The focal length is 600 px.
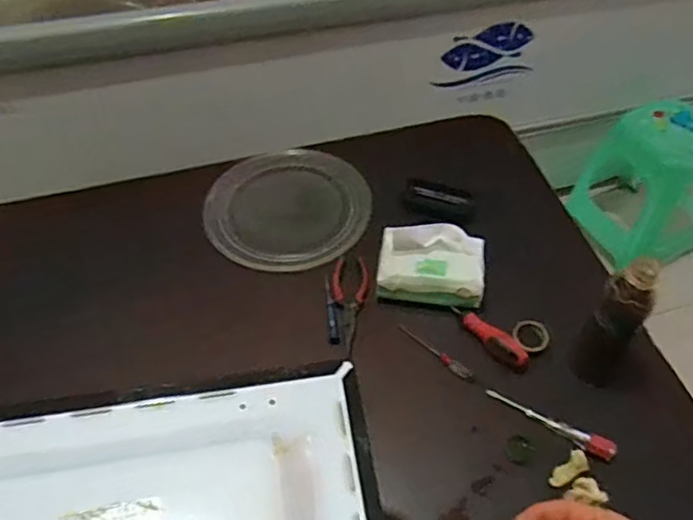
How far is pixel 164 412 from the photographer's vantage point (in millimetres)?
431

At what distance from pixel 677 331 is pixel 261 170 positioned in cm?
137.1

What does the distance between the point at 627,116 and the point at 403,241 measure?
1111 mm

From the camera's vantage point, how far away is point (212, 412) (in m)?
0.43

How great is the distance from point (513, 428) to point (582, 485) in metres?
0.10

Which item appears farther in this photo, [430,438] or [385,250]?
[385,250]

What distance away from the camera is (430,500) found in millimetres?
668

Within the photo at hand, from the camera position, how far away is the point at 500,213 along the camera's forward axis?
3.162 ft

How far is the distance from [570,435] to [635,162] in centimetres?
119.3

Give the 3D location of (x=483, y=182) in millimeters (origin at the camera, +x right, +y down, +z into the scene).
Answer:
(233, -132, 999)

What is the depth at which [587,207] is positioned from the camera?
174.9 centimetres

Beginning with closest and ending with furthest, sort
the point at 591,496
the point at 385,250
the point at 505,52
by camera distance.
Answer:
the point at 591,496 < the point at 385,250 < the point at 505,52

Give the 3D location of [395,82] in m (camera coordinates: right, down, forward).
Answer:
(0.130, -0.465, 1.572)

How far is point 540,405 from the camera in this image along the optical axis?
74.7cm

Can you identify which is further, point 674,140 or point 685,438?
point 674,140

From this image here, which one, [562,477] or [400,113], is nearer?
[562,477]

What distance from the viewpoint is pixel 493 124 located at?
104.6 centimetres

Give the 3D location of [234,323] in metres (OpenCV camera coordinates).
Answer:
(-0.153, 0.088, 0.859)

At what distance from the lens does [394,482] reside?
0.68 meters

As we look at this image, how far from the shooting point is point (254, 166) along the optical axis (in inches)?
38.99

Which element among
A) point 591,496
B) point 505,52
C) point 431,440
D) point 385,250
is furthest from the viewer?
point 505,52

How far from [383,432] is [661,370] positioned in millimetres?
370

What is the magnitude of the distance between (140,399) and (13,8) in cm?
175.2
